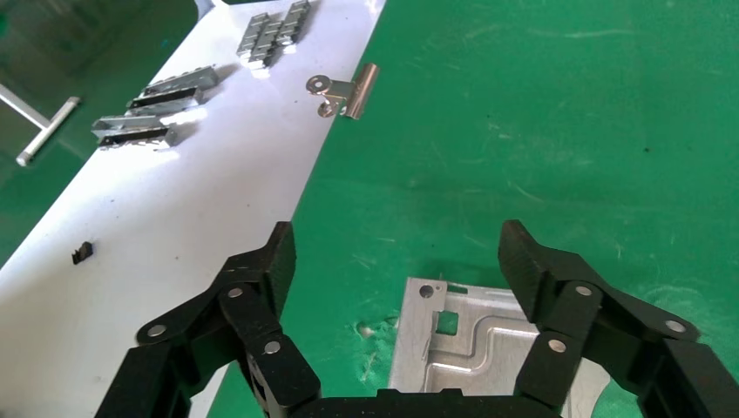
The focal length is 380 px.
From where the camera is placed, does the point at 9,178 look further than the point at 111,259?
Yes

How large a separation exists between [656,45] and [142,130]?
0.694 metres

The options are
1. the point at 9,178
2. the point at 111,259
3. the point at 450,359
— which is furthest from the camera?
the point at 9,178

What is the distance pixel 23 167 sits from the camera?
2484 millimetres

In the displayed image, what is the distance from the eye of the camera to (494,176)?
11.27 inches

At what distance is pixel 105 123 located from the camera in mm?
668

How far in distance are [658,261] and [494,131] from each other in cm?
14.7

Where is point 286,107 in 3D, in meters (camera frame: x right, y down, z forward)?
(-0.132, -0.167, 0.596)

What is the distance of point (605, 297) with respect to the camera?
0.111 m

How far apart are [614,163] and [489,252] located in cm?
11.4

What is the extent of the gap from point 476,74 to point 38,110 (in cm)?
360.0

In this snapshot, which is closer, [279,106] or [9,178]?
[279,106]

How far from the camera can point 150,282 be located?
0.483 m

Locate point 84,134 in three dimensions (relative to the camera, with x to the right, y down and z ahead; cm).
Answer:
(-192.2, -53.4, 253.0)

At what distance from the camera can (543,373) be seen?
8.3cm

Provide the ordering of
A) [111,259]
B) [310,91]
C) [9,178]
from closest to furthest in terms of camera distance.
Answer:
[310,91] < [111,259] < [9,178]

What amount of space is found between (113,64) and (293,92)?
3.103m

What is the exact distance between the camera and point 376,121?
346mm

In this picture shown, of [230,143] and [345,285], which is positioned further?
[230,143]

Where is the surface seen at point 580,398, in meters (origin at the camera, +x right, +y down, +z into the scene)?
(0.112, 0.099, 0.200)

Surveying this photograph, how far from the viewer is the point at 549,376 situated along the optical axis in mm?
82

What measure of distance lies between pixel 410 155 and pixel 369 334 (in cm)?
14.9

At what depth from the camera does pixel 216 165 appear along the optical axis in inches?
22.19
